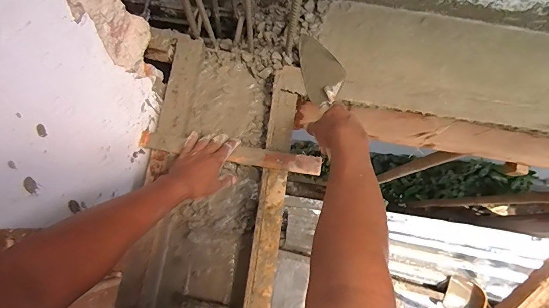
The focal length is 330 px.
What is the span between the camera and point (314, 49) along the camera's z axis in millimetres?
655

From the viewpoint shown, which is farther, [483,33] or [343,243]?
[483,33]

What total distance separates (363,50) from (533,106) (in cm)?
35.8

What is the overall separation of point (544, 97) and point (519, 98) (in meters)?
0.05

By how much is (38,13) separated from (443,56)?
0.71m

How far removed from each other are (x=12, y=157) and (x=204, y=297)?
42.3 cm

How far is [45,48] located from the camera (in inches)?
14.90

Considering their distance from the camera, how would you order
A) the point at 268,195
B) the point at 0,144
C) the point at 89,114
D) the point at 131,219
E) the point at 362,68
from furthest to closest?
1. the point at 362,68
2. the point at 268,195
3. the point at 89,114
4. the point at 131,219
5. the point at 0,144

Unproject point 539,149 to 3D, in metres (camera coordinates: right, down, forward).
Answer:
(0.716, -0.012, 0.898)

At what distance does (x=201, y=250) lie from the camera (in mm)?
653

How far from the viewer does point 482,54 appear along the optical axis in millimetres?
708

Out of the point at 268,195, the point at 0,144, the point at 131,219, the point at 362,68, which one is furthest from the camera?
the point at 362,68

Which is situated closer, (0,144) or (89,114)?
(0,144)

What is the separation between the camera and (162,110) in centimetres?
66.6

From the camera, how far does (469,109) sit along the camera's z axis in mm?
663

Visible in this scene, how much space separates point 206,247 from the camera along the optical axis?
0.65m

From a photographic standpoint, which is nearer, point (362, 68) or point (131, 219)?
point (131, 219)

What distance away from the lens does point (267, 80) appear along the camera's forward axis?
718 mm

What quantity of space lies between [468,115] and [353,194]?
0.45 meters

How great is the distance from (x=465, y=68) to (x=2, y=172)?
797 mm

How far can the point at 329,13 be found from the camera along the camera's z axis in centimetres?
72.7

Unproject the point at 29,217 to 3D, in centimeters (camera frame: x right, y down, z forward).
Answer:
(-29.2, 7.6, 39.3)

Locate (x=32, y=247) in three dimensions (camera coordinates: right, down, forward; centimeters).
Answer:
(-23.8, 9.2, 32.3)
